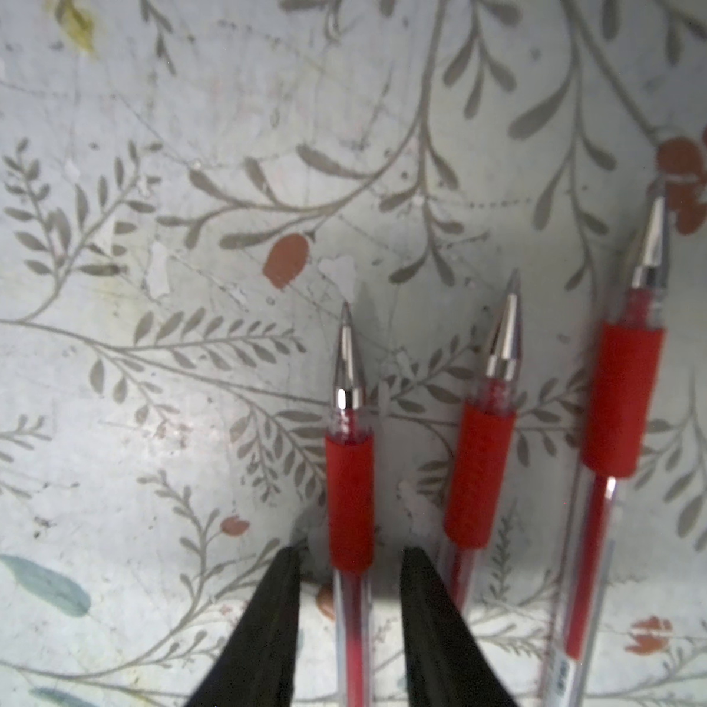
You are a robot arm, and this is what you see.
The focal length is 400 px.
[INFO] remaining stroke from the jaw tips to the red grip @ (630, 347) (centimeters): 0.6
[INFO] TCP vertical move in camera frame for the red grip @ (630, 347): up
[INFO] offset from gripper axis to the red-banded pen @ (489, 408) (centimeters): 2.7 to the right, then 4.1 up
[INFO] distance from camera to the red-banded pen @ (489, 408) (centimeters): 8.1
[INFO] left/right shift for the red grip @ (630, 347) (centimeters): 5.2 to the right
